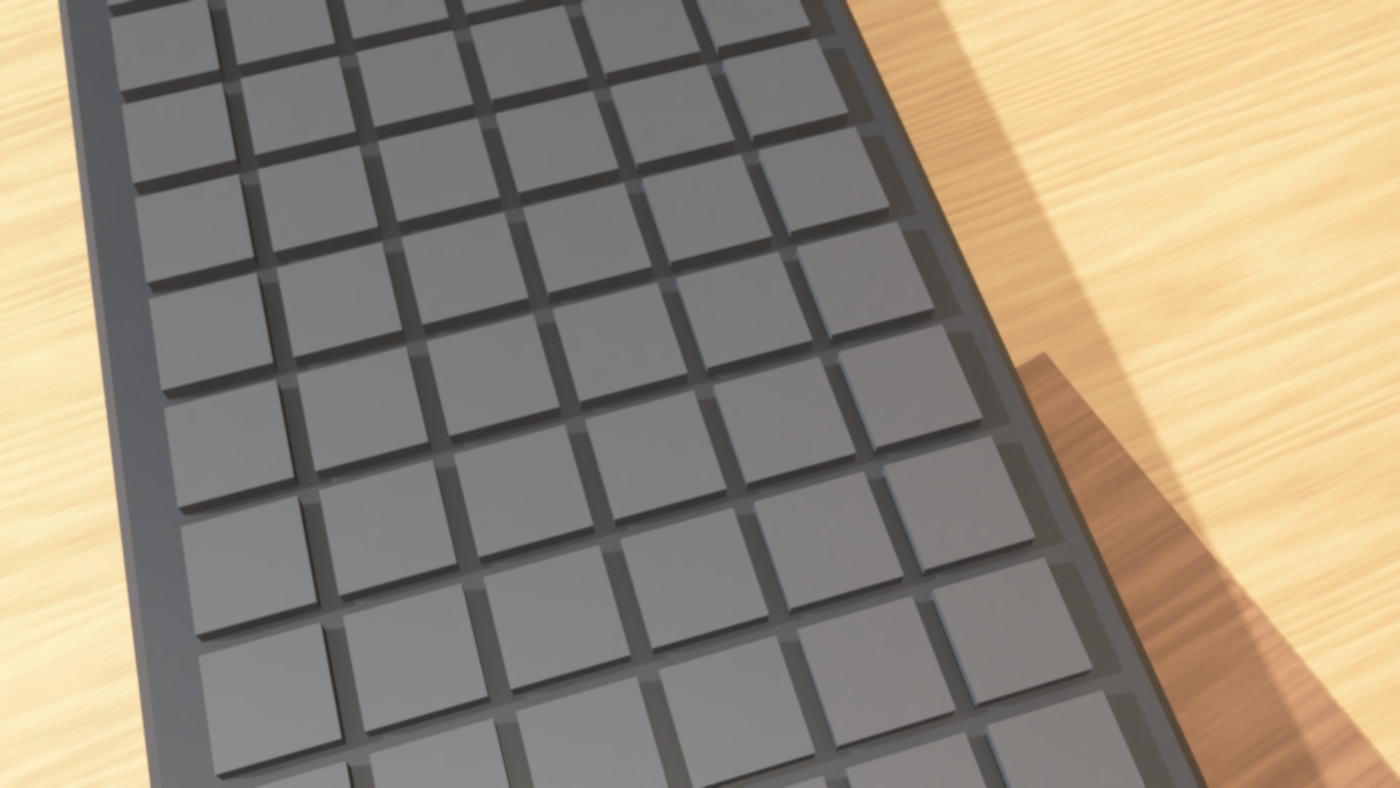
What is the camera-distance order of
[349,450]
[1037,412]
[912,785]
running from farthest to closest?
[1037,412] → [349,450] → [912,785]

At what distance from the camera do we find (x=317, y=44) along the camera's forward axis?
0.234m

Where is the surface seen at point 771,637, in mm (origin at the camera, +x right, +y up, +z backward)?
(9, -32, -187)

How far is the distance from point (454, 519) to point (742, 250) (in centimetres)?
6.0

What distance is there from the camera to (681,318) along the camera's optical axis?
21.3 cm

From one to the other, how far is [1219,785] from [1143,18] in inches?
5.44

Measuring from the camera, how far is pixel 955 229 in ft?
0.780

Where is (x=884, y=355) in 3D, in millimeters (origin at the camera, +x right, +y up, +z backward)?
(27, 6, -206)

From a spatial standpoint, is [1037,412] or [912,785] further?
[1037,412]

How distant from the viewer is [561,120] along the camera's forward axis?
0.226 m

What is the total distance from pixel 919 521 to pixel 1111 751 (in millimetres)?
38

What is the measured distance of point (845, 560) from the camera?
19.2cm

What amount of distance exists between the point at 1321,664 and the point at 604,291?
117 mm

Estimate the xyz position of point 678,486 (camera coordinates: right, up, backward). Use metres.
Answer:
(-0.003, -0.013, -0.197)

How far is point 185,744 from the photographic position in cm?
18.3

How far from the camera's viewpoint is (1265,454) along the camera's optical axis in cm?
21.8

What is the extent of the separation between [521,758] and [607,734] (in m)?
0.012

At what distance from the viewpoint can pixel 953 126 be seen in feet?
0.812

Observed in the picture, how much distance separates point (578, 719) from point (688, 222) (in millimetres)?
78

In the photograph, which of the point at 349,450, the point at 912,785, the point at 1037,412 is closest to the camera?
the point at 912,785

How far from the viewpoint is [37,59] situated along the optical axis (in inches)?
10.05

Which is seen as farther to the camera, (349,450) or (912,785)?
(349,450)
